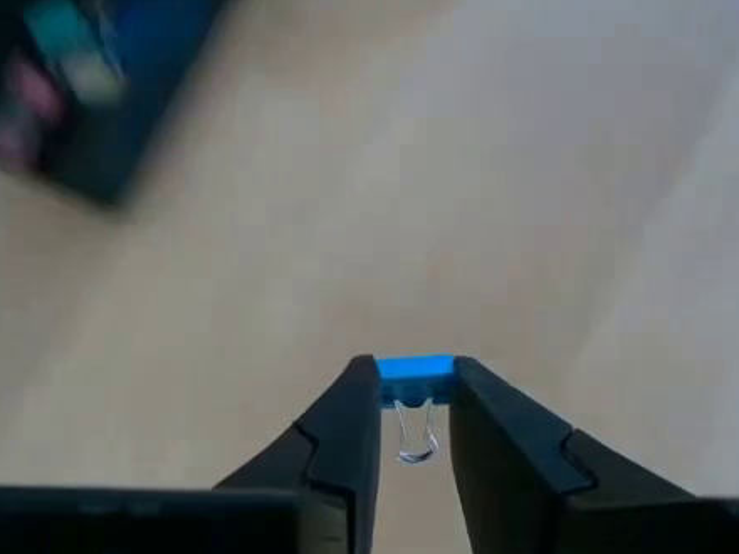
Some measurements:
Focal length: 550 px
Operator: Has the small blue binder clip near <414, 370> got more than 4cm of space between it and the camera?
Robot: Yes
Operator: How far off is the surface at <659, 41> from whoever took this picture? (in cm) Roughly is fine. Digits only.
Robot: 19
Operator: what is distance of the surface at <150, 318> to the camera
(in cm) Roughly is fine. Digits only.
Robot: 17
